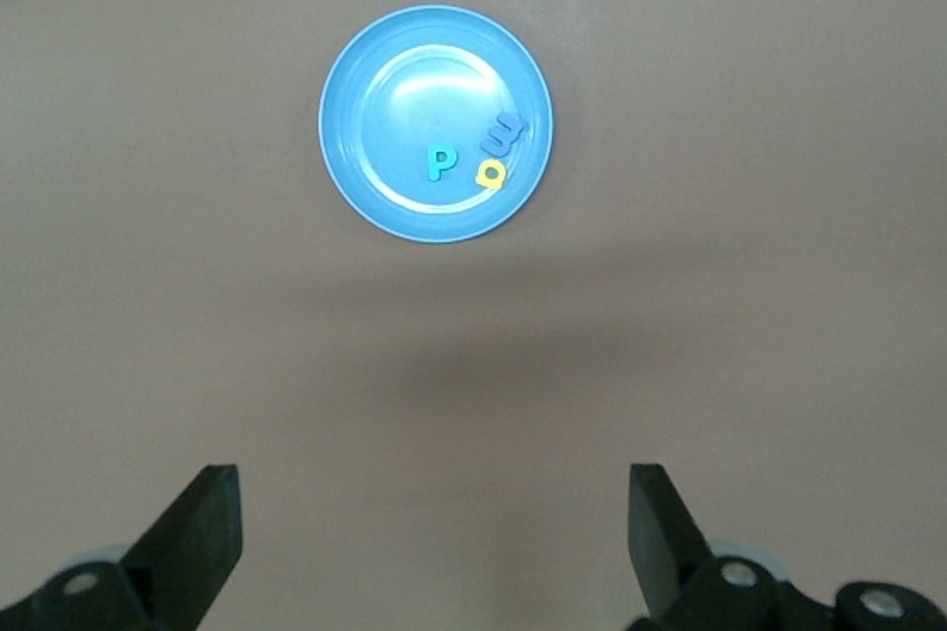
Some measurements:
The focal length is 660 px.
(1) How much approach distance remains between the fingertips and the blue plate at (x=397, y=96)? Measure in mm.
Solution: 421
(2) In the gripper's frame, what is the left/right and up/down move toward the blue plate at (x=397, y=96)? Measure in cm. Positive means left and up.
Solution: (+6.1, +14.1)
